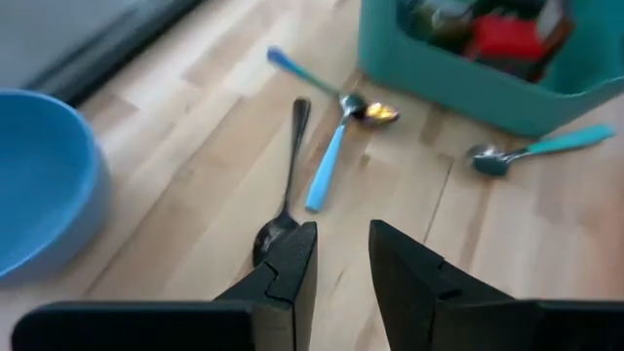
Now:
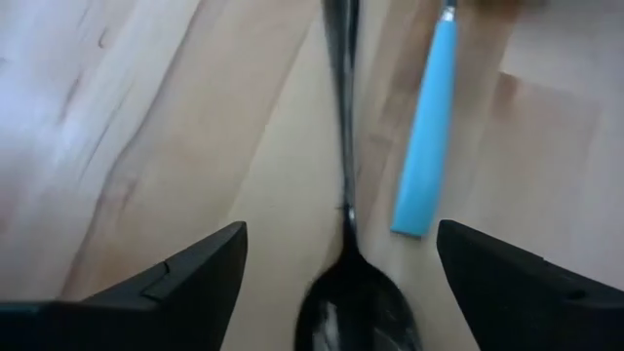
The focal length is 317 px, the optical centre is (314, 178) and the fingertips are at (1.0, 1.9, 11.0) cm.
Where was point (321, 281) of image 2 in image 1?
[270, 223]
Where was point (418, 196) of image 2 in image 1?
[318, 194]
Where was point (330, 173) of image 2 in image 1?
[282, 181]
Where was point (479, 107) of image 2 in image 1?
[352, 165]
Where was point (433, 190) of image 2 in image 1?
[325, 192]
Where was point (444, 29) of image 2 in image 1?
[339, 131]
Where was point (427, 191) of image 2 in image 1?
[323, 192]
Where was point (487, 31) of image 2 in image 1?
[360, 136]
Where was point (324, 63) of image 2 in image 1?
[288, 137]
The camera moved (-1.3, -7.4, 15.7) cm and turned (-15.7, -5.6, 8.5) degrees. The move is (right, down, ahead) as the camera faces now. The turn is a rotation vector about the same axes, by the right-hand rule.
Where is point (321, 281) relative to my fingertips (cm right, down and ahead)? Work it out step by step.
In image 1: (270, 223)
Lens distortion: small
Corrected for the turn = (270, 223) rotated by (15.7, 5.6, -8.5) degrees = (302, 139)
Parallax in y = 139 - 281 = -142 px
Pixels from centre = 139 - 178 = -39 px
Depth = (focal length · move down - pixels from centre · move ahead) / parallax = (317 · (-7.4) - (-39) · 15.7) / (-142) = (-2345.8 - (-612.3)) / (-142) = -1733.5 / (-142) = 12.2 cm
Right of the camera = (x - centre x) · depth / focal length = (321 - 314) · 12.2 / 317 = 0.3 cm
Down from the camera = (y - centre y) · depth / focal length = (281 - 178) · 12.2 / 317 = 4.0 cm
Offset = (right, down, depth) - fingertips = (0.3, 4.0, 12.2) - (1.0, 1.9, 11.0) = (-0.7, 2.1, 1.2) cm
Between the fingers? no
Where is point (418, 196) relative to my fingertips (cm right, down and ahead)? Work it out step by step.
In image 1: (318, 194)
Lens distortion: small
Corrected for the turn = (318, 194) rotated by (15.7, 5.6, -8.5) degrees = (345, 103)
Parallax in y = 103 - 196 = -93 px
Pixels from centre = 103 - 178 = -75 px
Depth = (focal length · move down - pixels from centre · move ahead) / parallax = (317 · (-7.4) - (-75) · 15.7) / (-93) = (-2345.8 - (-1177.5)) / (-93) = -1168.3 / (-93) = 12.6 cm
Right of the camera = (x - centre x) · depth / focal length = (418 - 314) · 12.6 / 317 = 4.1 cm
Down from the camera = (y - centre y) · depth / focal length = (196 - 178) · 12.6 / 317 = 0.7 cm
Offset = (right, down, depth) - fingertips = (4.1, 0.7, 12.6) - (1.0, 1.9, 11.0) = (3.1, -1.2, 1.6) cm
Between the fingers? no
